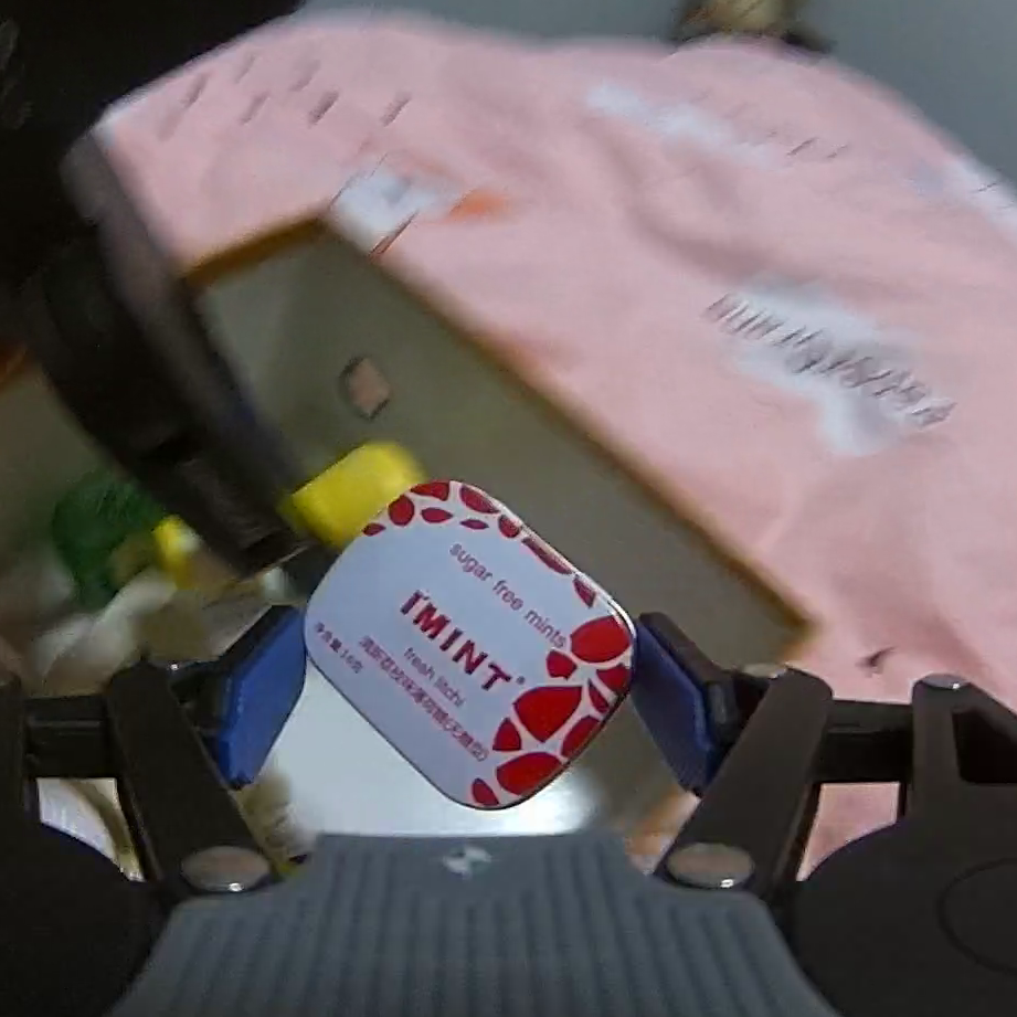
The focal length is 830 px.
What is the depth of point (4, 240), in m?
0.126
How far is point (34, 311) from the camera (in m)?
0.132
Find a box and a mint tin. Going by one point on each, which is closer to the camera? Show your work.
Box: at (551, 419), depth ≈ 26.3 cm
Mint tin: at (474, 639), depth ≈ 13.1 cm
Compare the depths: 13.1 < 26.3
Answer: mint tin
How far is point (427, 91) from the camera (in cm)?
60.9
